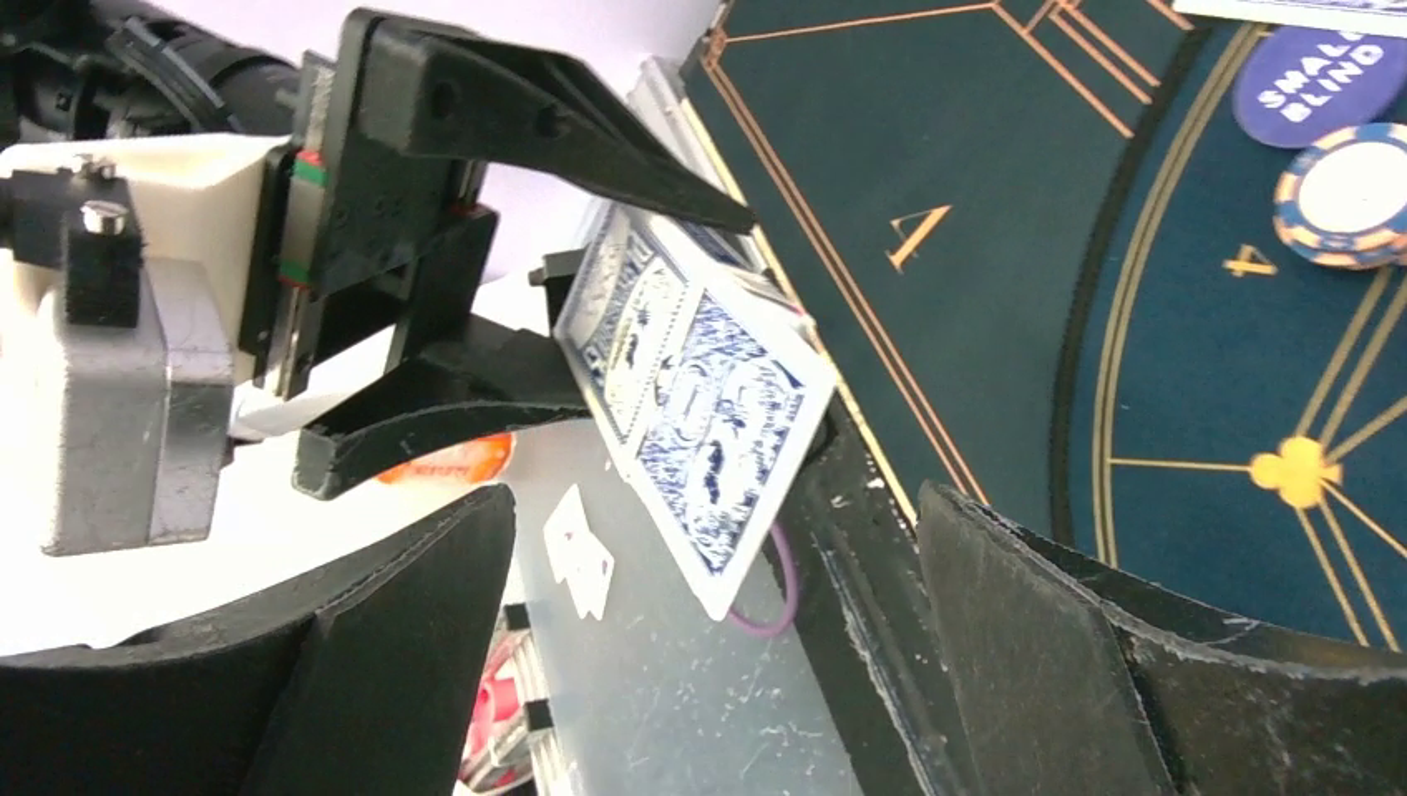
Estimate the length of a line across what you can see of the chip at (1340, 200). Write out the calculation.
Real size ≈ 4.4 cm
Endpoints: (1340, 130), (1340, 267)
Size in the image = 267 - 130 = 137 px
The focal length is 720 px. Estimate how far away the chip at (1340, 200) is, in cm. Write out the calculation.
Distance from the camera = focal length · real size / size in the image = 720 · 4.4 / 137 = 23.1 cm
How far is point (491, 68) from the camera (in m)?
0.153
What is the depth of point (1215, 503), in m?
0.269
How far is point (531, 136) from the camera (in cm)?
17.1
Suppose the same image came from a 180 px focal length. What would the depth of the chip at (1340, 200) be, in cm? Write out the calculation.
Distance from the camera = focal length · real size / size in the image = 180 · 4.4 / 137 = 5.8 cm
